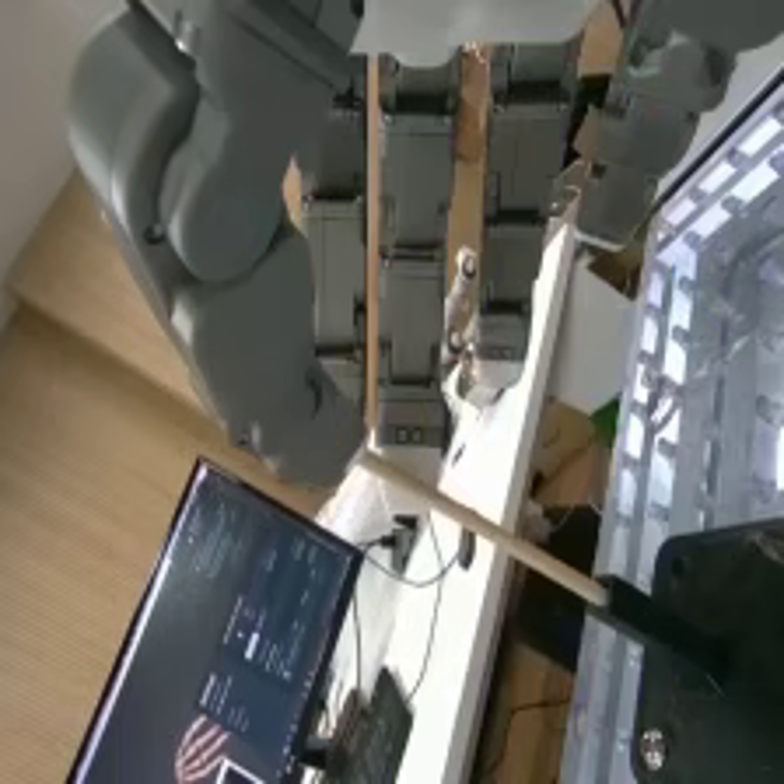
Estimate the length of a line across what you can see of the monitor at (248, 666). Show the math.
Real size ≈ 33.1 cm
Edges: (133, 620), (321, 696)
Size in pixels = √((321 − 133)² + (696 − 620)²) = 203 px
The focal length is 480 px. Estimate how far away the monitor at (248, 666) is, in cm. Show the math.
Distance = focal length × real size ÷ size in pixels = 480 × 33.1 ÷ 203 = 78.3 cm
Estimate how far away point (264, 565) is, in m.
0.826
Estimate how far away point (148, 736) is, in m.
0.764
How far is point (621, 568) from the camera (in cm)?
23.6
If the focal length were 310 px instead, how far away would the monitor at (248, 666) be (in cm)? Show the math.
Distance = focal length × real size ÷ size in pixels = 310 × 33.1 ÷ 203 = 50.5 cm
